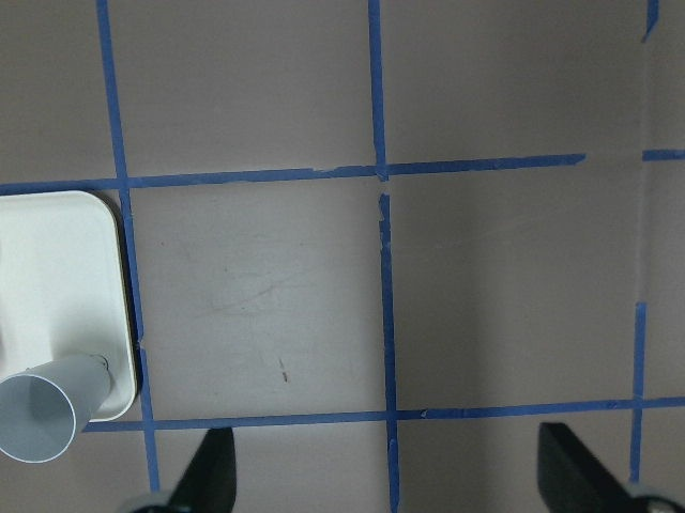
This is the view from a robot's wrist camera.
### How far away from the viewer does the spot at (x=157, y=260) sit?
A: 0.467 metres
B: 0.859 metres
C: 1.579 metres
A

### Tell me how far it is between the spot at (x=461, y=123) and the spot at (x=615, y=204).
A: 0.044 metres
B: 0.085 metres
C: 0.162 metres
C

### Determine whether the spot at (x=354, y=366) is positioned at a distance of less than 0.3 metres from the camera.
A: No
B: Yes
A

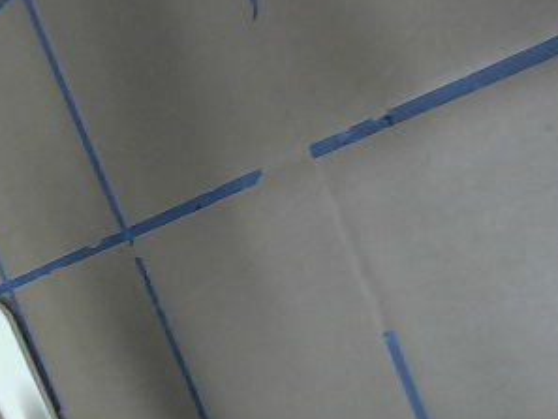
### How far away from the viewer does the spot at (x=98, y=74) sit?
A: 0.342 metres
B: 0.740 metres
B

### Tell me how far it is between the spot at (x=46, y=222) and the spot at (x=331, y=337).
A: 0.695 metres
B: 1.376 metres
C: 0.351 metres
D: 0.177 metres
C

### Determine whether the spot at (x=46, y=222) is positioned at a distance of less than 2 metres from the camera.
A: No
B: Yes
B

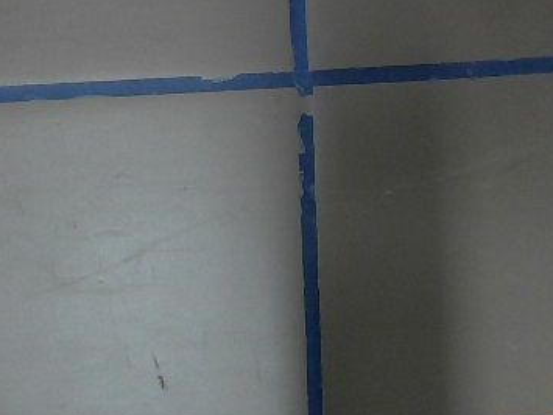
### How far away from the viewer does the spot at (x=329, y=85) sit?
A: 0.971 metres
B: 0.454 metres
B

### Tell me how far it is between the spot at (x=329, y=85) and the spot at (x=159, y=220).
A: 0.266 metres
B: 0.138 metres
B

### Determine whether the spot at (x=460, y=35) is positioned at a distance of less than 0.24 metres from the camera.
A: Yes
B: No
B

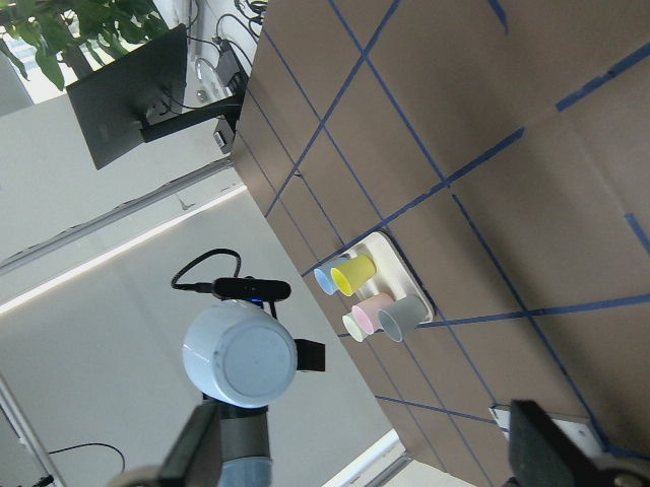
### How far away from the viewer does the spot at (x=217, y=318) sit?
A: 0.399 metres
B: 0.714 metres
A

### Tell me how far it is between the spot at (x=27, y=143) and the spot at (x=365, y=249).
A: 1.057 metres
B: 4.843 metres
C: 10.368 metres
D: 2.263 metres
D

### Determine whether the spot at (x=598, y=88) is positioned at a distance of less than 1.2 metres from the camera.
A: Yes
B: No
A

